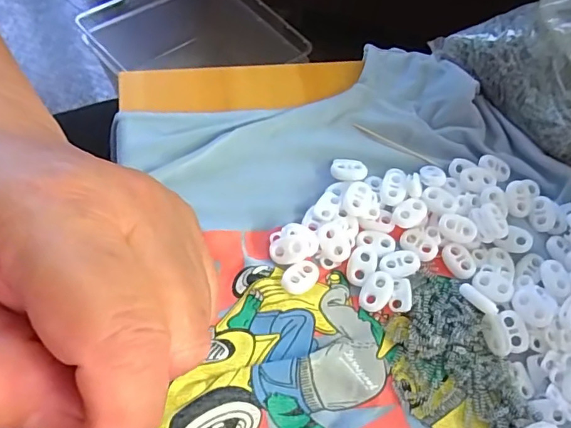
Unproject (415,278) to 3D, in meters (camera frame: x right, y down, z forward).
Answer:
(0.072, 0.036, 0.260)

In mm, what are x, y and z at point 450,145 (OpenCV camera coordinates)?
(108, -45, 306)

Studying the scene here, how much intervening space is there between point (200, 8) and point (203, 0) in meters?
0.021

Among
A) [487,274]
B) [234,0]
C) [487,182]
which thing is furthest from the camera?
[234,0]

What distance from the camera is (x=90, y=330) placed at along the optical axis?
102mm

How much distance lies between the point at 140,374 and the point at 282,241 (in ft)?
0.519

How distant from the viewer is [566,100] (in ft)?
0.940

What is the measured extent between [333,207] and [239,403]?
11.5 cm

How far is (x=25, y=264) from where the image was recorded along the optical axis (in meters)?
0.108

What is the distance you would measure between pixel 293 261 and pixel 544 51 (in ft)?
0.703

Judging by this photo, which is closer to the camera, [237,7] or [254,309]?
[254,309]

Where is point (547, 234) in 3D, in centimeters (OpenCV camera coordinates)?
(16.0, 1.2, 28.0)

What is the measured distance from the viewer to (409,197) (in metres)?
0.277

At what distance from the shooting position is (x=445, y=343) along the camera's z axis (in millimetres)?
241

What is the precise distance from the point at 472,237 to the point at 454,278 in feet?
0.088

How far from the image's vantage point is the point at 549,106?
0.284 metres

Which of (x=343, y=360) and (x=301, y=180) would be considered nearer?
(x=343, y=360)

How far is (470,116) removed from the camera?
0.310m

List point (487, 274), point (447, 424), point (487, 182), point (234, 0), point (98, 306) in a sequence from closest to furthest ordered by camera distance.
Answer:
1. point (98, 306)
2. point (447, 424)
3. point (487, 274)
4. point (487, 182)
5. point (234, 0)

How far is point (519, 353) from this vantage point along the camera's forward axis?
0.243 m

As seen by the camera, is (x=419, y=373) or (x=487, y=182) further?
(x=487, y=182)

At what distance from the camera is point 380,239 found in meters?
0.270
